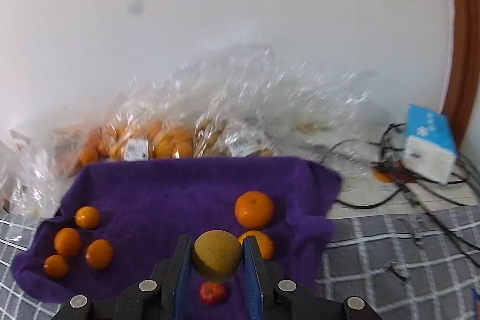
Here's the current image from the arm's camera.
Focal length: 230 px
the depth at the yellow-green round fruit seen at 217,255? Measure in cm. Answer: 10.5 centimetres
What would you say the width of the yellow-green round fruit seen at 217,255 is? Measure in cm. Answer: 2.4 centimetres
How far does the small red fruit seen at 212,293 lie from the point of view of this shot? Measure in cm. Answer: 18.3 centimetres
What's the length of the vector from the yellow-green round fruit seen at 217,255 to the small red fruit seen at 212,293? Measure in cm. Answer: 9.9 centimetres
